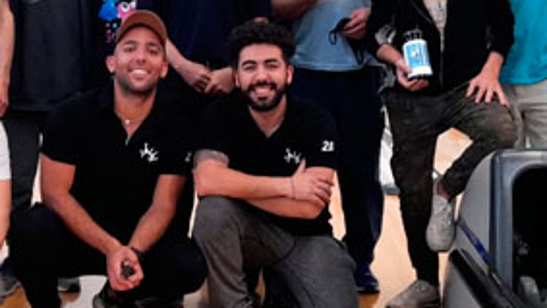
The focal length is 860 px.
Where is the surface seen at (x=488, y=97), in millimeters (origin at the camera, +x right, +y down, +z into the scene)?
(666, -177, 2736)

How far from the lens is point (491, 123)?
2.72 m

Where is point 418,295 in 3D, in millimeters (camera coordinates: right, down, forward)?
(488, 474, 3006)

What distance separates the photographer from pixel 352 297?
2.67 meters

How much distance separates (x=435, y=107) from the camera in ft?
9.27

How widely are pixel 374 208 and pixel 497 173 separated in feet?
2.99

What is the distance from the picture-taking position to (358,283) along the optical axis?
3.23m

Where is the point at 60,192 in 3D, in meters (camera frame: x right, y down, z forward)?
(-0.64, 0.12, 2.57)

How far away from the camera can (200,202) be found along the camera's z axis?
8.63 ft

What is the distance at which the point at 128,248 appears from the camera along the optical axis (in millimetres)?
2474

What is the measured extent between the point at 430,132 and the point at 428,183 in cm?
18

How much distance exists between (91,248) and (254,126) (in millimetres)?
613

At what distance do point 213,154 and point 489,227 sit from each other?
0.82 m

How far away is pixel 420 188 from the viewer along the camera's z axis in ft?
9.59

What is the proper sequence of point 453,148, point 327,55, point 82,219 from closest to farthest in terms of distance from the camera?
point 82,219
point 327,55
point 453,148

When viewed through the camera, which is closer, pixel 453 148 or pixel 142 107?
pixel 142 107

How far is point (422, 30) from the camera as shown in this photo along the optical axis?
2.80 meters

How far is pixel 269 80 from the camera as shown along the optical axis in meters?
2.56

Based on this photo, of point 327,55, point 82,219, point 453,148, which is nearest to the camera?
point 82,219

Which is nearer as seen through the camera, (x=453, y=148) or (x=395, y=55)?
(x=395, y=55)

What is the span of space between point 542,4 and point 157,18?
49.3 inches

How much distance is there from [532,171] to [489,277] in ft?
1.29

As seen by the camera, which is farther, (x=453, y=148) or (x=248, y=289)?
(x=453, y=148)
